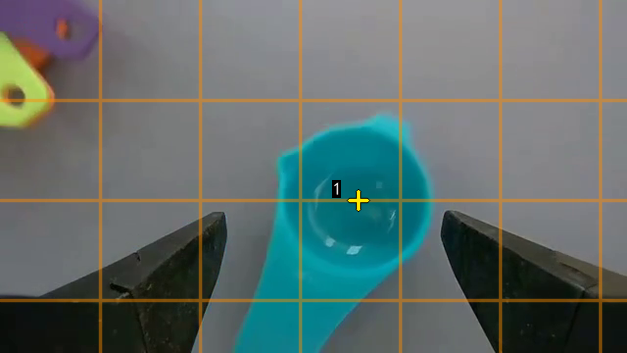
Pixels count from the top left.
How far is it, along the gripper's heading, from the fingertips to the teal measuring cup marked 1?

5.0 cm from the fingertips.

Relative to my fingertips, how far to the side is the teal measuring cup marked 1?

It comes to 1.2 cm to the right.

